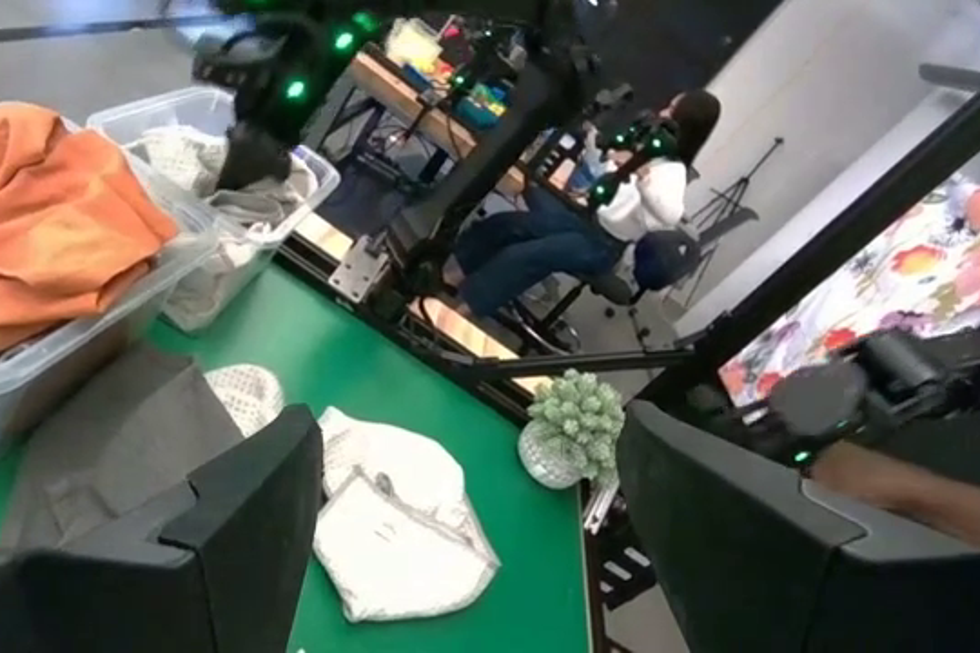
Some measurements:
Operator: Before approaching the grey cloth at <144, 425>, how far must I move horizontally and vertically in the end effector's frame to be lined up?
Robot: 24 cm to the left, then 18 cm down.
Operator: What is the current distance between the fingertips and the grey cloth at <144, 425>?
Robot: 45 cm.
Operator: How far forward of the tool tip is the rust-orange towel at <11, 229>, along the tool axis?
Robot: 27 cm.
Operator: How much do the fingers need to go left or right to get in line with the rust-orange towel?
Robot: 27 cm to the left.
